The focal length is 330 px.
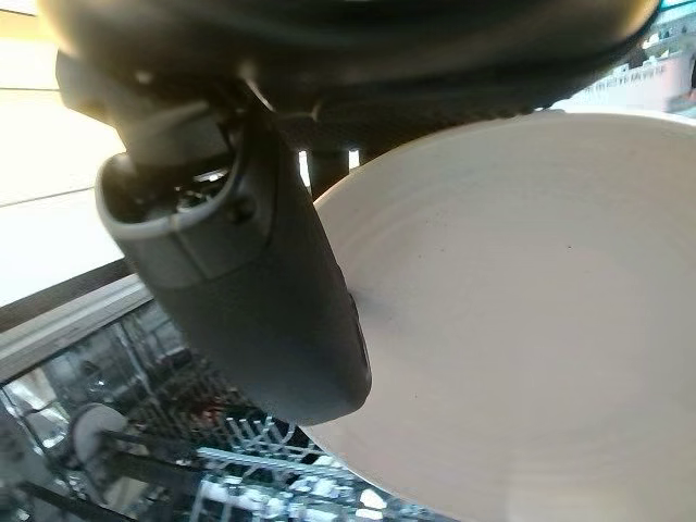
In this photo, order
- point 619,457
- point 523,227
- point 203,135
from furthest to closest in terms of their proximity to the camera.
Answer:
point 619,457
point 523,227
point 203,135

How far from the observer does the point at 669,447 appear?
0.139m

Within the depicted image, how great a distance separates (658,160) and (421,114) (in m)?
0.065

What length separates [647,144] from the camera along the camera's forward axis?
7.8cm

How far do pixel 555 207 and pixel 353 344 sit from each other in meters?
0.071

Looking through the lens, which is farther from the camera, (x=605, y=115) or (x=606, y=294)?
(x=606, y=294)

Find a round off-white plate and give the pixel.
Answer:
[521,317]

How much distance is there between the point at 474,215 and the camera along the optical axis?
0.103 meters

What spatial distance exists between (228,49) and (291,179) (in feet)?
0.065

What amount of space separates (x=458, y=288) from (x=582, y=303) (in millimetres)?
45

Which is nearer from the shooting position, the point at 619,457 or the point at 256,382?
the point at 256,382

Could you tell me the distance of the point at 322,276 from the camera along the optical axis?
2.61 inches

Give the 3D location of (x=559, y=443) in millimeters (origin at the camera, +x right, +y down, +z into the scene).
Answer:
(102, 82, 158)

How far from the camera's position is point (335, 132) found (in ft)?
0.239

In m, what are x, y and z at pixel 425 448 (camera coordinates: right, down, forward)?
(0.041, 0.092, 0.171)

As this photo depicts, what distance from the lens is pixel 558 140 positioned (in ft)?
0.256

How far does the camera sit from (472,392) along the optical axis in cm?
15.4

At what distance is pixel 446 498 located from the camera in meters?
0.175
